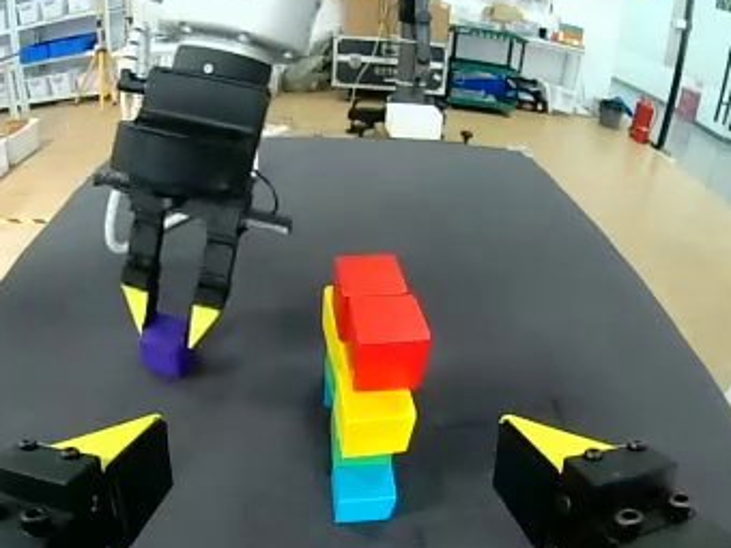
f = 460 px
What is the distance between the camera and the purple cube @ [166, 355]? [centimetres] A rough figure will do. 29 centimetres
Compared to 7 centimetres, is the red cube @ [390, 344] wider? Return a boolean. false
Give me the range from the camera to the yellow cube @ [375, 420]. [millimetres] 182 millimetres
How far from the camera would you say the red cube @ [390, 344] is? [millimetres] 178 millimetres
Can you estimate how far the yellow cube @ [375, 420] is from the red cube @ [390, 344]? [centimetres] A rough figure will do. 3 centimetres
